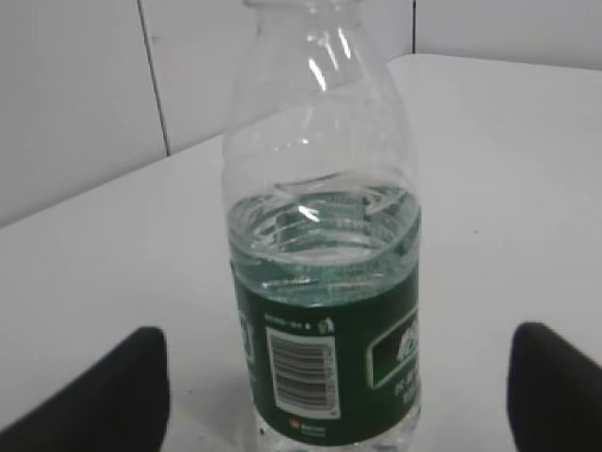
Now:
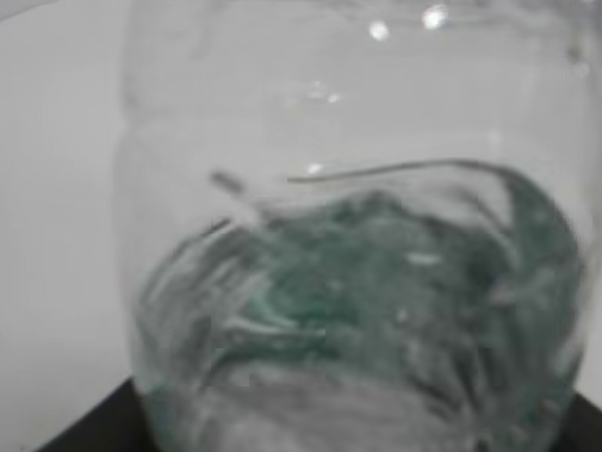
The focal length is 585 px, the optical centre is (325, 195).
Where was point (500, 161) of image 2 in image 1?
out of view
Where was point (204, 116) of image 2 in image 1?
[523, 180]
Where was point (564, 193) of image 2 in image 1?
out of view
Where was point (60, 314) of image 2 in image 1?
[423, 347]
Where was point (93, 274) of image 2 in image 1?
[445, 318]
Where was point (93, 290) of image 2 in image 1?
[447, 332]
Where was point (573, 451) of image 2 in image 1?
on the gripper
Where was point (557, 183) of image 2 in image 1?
out of view
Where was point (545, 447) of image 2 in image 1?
on the gripper
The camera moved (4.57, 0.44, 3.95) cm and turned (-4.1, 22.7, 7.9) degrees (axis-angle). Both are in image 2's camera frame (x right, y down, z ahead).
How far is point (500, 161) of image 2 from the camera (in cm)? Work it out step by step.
Same point in image 1: out of view, so can't triangulate
Estimated depth ≈ 35.7 cm
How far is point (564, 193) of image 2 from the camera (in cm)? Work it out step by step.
Same point in image 1: out of view, so can't triangulate
Estimated depth ≈ 33.0 cm
